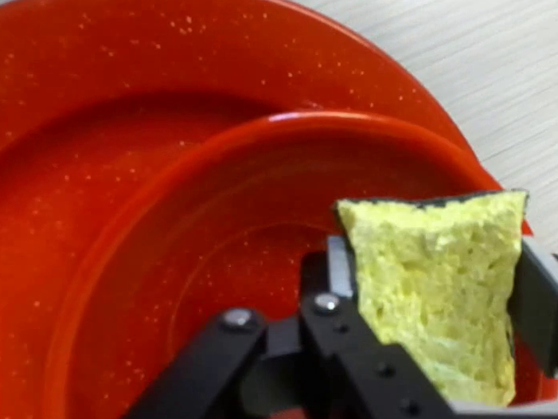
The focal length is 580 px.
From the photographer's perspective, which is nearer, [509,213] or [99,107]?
[509,213]

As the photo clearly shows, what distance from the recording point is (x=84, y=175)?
19.7 cm

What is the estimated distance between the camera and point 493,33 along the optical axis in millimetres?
240

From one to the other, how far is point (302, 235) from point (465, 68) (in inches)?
3.99

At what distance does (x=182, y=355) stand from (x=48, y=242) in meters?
0.104

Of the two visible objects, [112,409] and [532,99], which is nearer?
[112,409]

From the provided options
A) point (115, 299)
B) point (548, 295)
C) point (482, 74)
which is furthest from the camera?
point (482, 74)

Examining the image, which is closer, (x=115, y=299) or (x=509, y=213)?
(x=509, y=213)

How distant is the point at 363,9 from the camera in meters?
0.227

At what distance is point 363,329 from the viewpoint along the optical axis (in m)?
0.115

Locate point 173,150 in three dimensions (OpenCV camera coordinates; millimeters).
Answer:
(-36, -20, 203)

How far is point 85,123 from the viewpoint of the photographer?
0.195 meters

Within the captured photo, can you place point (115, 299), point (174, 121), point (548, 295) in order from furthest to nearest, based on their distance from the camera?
point (174, 121) → point (115, 299) → point (548, 295)

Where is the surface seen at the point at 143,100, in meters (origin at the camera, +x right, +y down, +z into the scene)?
(-0.045, -0.036, 0.198)

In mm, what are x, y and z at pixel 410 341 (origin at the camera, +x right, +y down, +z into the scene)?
(34, 34, 150)

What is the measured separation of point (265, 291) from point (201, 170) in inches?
2.24

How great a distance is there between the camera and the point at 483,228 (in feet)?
0.485

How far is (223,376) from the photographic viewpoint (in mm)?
103

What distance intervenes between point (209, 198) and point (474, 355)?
3.61 inches

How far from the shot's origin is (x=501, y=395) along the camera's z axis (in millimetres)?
152

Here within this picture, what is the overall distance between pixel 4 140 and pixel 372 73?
4.78 inches

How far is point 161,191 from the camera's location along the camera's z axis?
0.557 feet

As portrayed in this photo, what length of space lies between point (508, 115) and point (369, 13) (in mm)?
74
